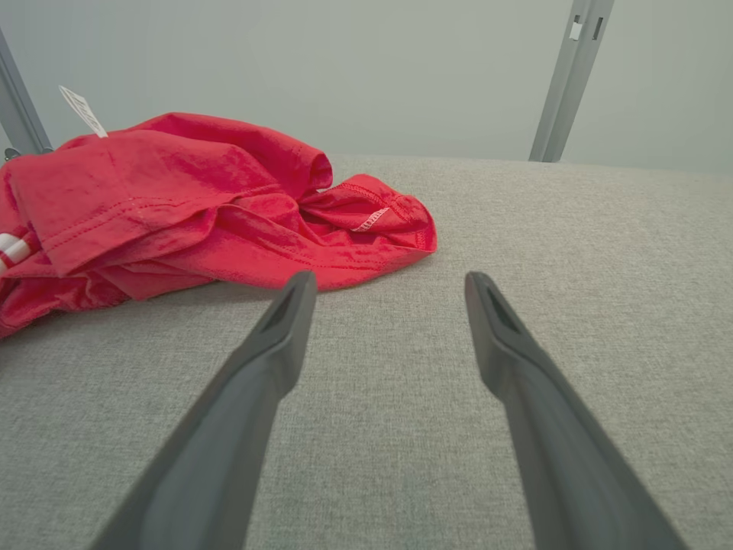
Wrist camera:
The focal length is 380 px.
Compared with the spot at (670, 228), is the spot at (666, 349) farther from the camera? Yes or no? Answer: no
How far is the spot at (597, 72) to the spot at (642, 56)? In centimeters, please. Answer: 8.1 cm
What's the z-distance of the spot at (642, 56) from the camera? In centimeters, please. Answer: 63.0 cm
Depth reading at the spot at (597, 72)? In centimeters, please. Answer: 65.2 cm
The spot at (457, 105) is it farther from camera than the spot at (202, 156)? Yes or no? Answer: yes
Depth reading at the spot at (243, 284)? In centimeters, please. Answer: 24.3 cm
